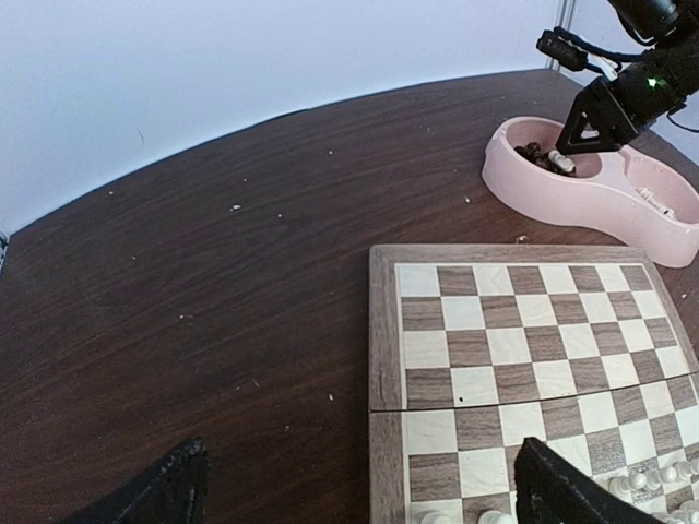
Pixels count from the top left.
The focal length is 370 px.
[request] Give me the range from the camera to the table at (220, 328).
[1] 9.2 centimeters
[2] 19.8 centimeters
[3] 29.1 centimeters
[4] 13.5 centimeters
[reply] 3
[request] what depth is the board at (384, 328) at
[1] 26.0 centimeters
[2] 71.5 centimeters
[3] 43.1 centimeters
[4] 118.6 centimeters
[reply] 1
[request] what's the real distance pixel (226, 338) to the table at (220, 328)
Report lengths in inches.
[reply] 0.5 inches
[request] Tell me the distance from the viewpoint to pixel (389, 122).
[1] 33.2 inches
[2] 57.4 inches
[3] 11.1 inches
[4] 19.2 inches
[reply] 4
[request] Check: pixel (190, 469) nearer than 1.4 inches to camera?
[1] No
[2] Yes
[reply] 1
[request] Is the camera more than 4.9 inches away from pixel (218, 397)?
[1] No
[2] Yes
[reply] 2
